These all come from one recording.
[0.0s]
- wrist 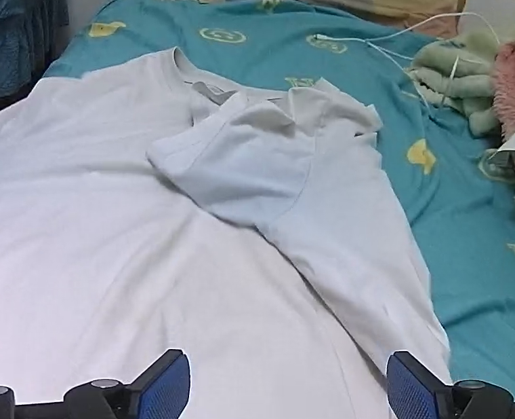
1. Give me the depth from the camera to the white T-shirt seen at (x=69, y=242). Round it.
The white T-shirt seen at (x=69, y=242) sits about 34 cm away.
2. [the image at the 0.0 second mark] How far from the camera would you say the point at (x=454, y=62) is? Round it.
About 78 cm.
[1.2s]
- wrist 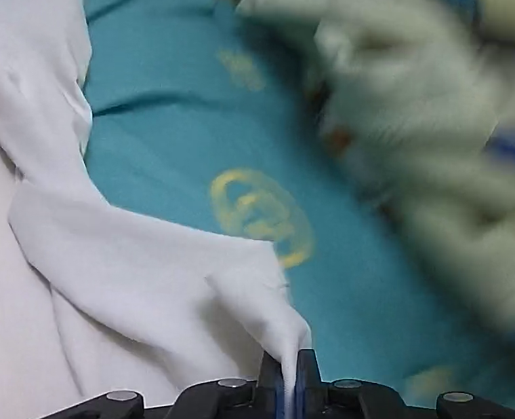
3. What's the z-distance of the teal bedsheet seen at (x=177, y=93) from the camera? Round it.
The depth is 35 cm.
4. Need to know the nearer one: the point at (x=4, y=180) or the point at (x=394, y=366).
It looks like the point at (x=4, y=180) is nearer.
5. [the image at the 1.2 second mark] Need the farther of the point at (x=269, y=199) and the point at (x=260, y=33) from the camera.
The point at (x=260, y=33), by depth.
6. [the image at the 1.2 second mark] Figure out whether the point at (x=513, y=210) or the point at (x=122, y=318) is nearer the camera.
The point at (x=122, y=318).
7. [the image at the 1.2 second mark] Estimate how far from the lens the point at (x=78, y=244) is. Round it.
Maybe 18 cm.
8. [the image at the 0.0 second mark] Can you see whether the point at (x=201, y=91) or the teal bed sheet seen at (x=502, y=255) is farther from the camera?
It's the point at (x=201, y=91).
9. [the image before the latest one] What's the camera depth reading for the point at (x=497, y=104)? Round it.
Roughly 64 cm.
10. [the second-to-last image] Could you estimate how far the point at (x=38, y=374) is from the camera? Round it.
Depth: 25 cm.
